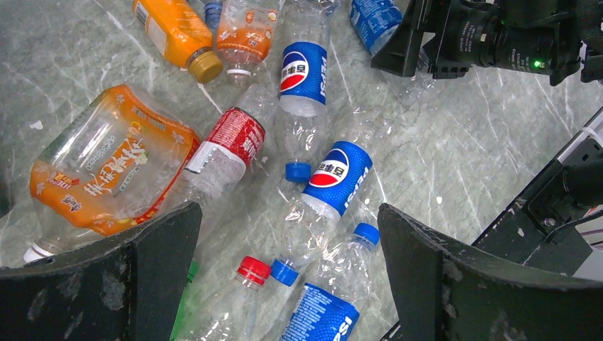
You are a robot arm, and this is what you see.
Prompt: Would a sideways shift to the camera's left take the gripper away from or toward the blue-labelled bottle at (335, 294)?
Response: away from

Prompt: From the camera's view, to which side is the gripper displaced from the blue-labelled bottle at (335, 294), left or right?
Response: left

